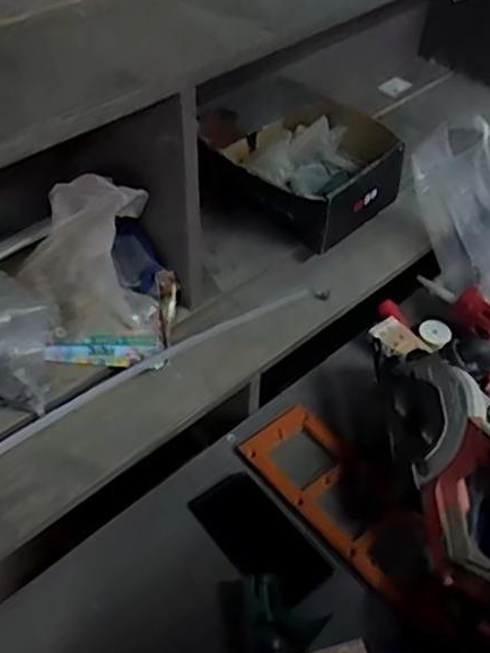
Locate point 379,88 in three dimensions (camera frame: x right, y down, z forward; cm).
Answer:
(24.7, -43.7, 127.5)

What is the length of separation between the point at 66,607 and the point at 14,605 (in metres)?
0.053

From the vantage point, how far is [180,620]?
0.716 metres

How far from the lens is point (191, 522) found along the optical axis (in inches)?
31.24

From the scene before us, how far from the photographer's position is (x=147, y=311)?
2.816 feet

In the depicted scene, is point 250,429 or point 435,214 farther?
point 435,214

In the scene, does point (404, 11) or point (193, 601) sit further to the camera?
point (404, 11)

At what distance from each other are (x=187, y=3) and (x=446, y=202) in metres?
0.465

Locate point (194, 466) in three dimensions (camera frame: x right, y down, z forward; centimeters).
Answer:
(-6.3, 17.4, 83.4)

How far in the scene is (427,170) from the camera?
966 mm

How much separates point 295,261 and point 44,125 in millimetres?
481

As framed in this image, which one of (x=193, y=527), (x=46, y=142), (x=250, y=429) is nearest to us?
(x=46, y=142)

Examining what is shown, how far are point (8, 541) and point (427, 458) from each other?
0.476m

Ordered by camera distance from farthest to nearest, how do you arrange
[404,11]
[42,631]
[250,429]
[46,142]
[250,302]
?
[404,11] > [250,302] > [250,429] > [42,631] > [46,142]

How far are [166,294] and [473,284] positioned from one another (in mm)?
455

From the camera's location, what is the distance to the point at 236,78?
1.030 m

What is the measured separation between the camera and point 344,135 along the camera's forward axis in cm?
105.6

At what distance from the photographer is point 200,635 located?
707 mm

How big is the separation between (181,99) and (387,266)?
17.15 inches

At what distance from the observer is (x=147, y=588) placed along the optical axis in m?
0.736

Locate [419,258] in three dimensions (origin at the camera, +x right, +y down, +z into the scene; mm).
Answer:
(262, -101, 1033)

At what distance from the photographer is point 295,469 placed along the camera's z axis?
2.752 ft
